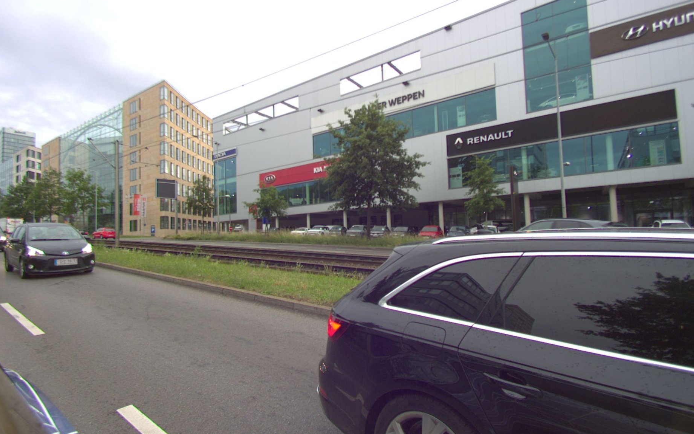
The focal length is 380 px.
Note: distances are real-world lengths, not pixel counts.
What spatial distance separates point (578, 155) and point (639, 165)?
387cm

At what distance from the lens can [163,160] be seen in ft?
229

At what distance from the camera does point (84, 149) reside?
26403 mm

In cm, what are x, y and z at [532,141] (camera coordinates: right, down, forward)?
(1559, -614, 3196)

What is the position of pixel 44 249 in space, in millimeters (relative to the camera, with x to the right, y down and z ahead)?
(-8503, 891, 10398)

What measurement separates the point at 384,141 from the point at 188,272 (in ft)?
64.6

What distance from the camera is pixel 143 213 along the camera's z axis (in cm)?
6794

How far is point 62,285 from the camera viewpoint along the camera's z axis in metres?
9.16

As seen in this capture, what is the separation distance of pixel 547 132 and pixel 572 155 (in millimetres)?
2691

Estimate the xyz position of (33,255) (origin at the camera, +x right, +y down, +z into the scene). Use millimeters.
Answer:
(-8592, 1023, 10115)

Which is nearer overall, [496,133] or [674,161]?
[674,161]

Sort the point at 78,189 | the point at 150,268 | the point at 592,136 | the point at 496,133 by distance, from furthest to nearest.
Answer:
the point at 78,189
the point at 496,133
the point at 592,136
the point at 150,268

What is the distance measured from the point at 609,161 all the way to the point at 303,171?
32.1 metres

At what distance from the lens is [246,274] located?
379 inches

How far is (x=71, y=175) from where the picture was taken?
63.6 meters

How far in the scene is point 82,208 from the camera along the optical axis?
2559 inches

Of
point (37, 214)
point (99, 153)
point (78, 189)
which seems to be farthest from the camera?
point (37, 214)

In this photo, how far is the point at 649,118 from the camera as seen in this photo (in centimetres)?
2733

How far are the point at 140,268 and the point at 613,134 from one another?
32.4m

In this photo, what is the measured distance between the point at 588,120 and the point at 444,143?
460 inches

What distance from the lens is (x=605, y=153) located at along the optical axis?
29.2 metres

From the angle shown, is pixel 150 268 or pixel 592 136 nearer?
pixel 150 268

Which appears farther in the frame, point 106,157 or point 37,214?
point 37,214
